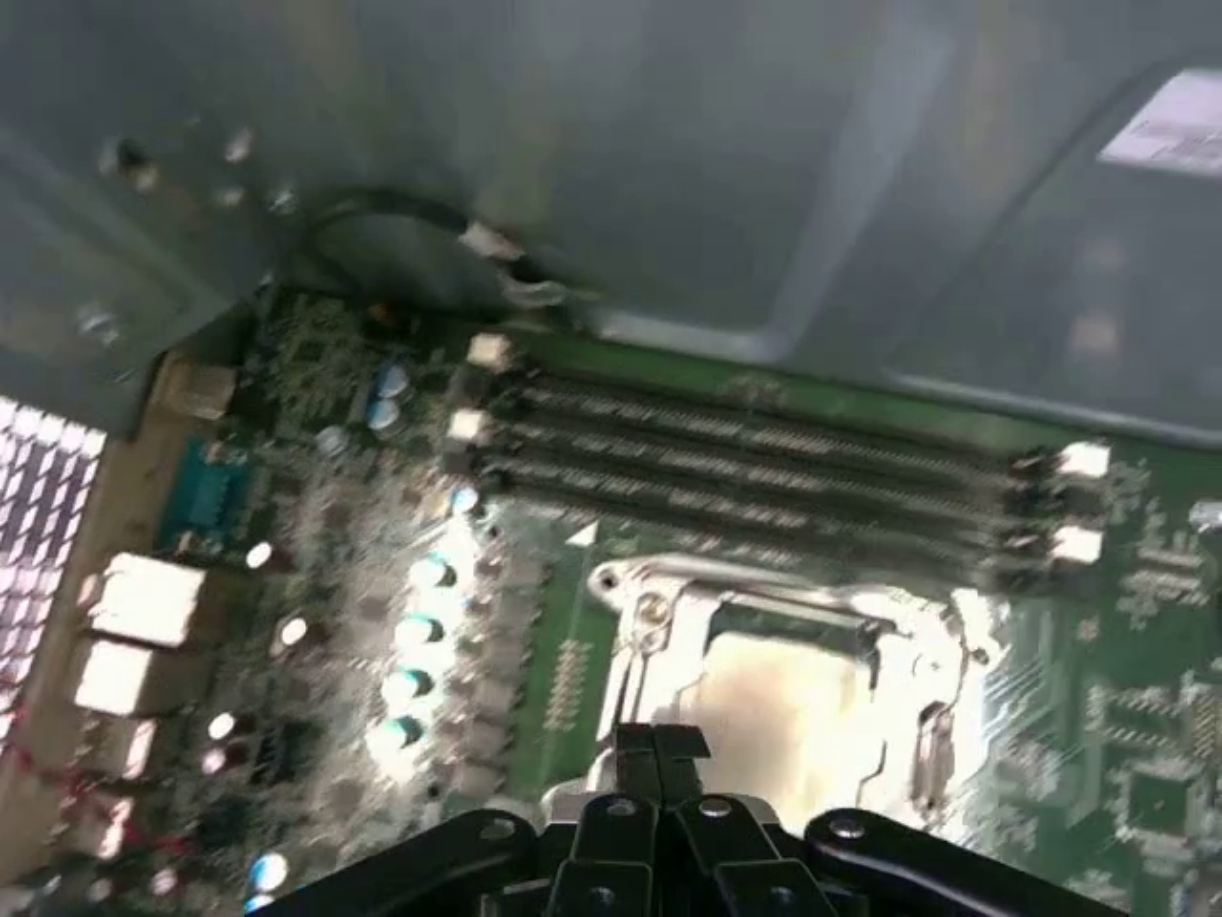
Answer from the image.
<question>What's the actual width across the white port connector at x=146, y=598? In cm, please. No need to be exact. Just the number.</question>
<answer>2</answer>
